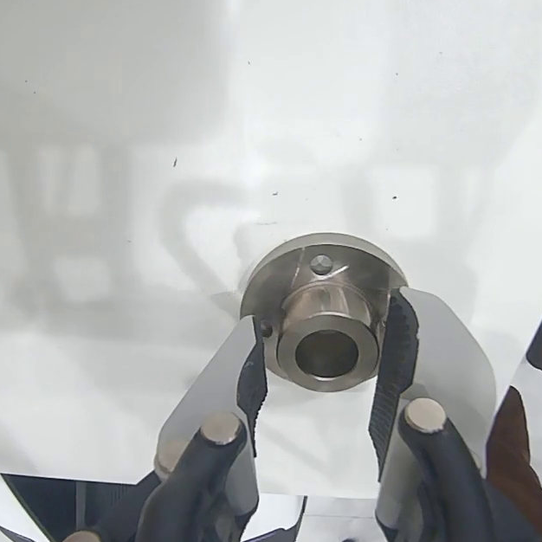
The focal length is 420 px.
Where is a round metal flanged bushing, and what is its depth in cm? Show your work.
Position in the image: (319, 296)
Edges: (293, 381), (343, 234)
Size in the image = sqrt((343 - 293)^2 + (381 - 234)^2) = 155 px
True size ≈ 4.8 cm
Depth = focal length * true size / size in the image = 420 * 4.8 / 155 = 13.0 cm
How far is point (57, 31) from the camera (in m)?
0.09
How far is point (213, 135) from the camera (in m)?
0.10
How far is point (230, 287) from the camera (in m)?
0.13
